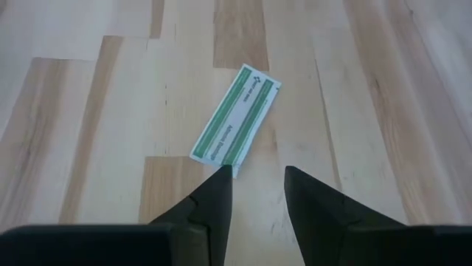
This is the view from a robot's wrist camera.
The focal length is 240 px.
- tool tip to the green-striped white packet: 7.8 cm
